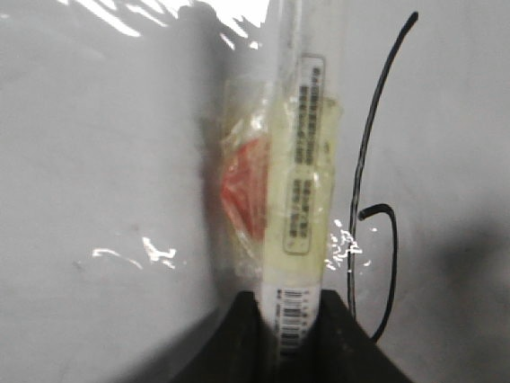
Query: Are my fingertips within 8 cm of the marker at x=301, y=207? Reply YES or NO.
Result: YES.
